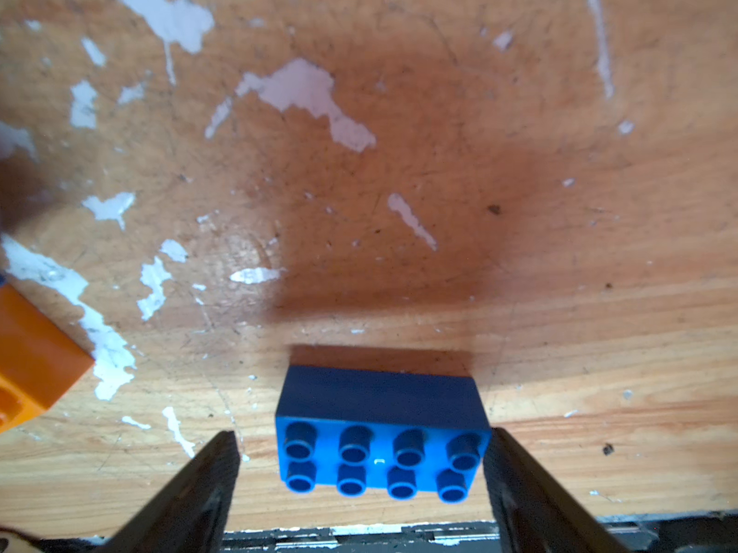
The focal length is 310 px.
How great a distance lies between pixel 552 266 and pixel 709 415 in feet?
0.299

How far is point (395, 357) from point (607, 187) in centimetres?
7.3

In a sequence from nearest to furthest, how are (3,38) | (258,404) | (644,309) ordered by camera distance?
(3,38)
(644,309)
(258,404)

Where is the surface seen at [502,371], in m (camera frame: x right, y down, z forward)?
(0.045, 0.030, 0.107)

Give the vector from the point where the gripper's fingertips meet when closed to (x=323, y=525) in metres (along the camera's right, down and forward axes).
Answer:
(-0.022, 0.068, 0.062)

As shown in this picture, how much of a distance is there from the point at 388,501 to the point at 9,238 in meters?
0.167

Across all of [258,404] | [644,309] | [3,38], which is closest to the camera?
[3,38]

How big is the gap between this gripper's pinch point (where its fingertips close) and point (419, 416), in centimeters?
1.9

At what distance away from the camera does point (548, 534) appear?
65mm

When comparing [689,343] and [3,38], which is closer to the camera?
[3,38]

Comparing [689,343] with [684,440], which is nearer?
[689,343]

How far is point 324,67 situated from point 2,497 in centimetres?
23.7

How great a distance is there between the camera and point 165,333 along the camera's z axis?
0.101 m

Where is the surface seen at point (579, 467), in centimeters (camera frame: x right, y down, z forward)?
(8.7, 7.4, 13.2)

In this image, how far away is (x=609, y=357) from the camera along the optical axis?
10.3cm

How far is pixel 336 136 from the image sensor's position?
0.073 metres

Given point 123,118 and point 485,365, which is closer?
point 123,118

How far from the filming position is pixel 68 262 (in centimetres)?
8.9

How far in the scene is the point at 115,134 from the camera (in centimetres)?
7.3

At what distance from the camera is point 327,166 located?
0.076m

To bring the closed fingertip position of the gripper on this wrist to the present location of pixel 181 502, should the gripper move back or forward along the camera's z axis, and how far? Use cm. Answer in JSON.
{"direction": "back", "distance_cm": 2.9}

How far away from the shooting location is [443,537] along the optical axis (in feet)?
0.539

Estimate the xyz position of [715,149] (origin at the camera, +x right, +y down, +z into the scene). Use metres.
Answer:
(0.081, -0.028, 0.074)

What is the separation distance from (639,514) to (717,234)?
13.6cm

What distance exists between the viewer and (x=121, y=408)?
0.388 feet

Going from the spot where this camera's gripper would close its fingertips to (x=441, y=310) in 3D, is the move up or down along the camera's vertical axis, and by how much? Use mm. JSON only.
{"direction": "up", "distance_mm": 39}

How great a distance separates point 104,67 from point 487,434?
0.129 m
